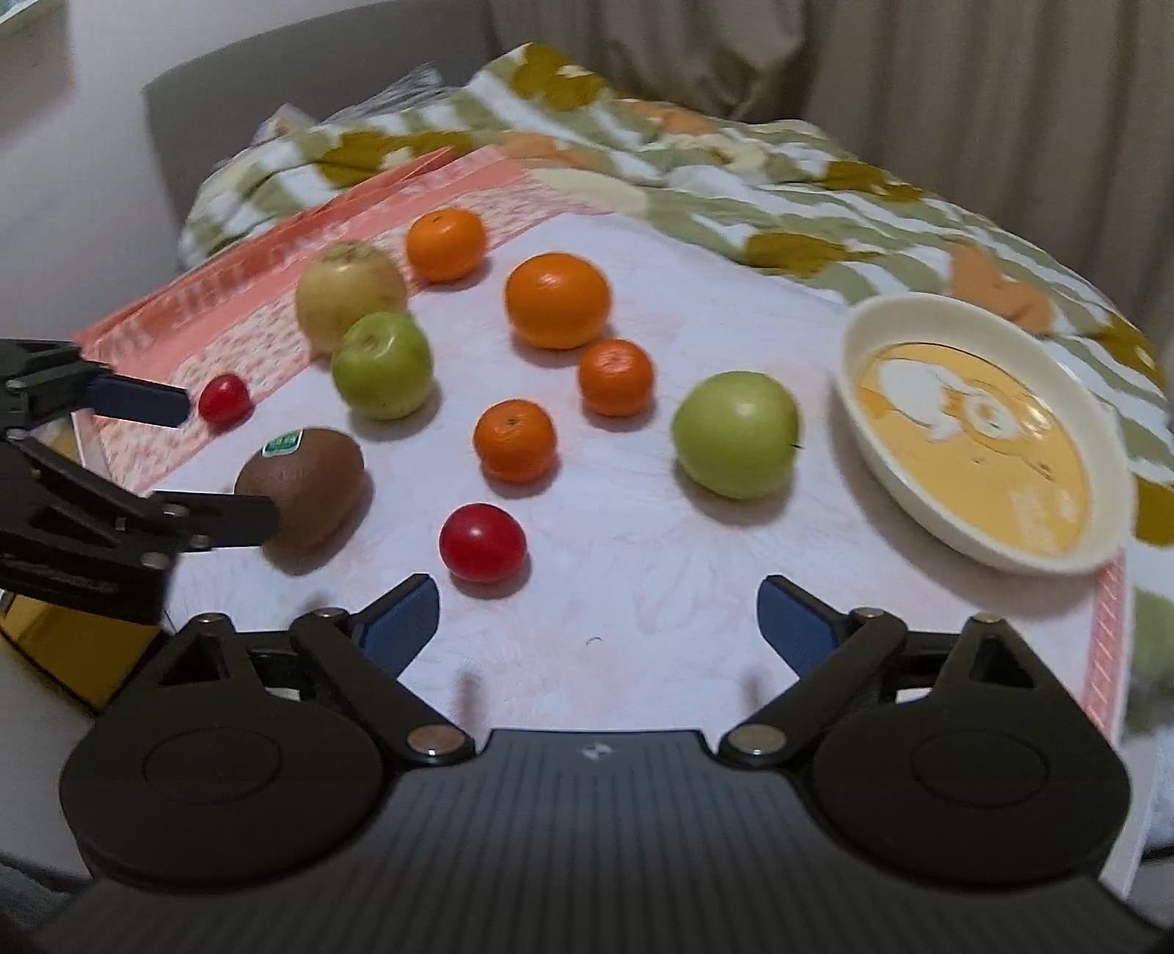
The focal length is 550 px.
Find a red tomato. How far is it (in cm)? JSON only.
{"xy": [483, 541], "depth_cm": 19.8}
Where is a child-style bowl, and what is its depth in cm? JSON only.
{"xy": [972, 425], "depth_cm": 25.5}
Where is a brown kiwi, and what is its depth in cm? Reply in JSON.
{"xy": [312, 472], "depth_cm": 20.4}
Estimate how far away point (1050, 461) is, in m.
0.23
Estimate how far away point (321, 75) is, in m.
1.04
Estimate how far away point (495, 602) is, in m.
0.20
